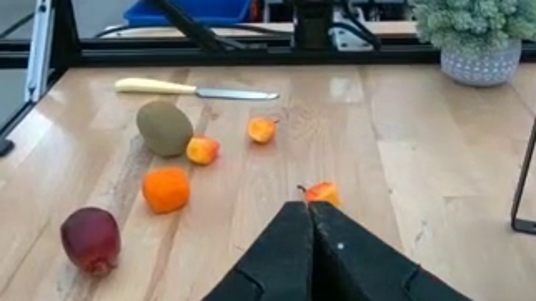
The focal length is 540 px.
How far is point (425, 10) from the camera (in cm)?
66.4
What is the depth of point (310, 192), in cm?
46.9
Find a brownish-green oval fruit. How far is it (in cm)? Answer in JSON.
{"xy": [162, 122], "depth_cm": 55.4}
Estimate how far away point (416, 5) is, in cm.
68.3
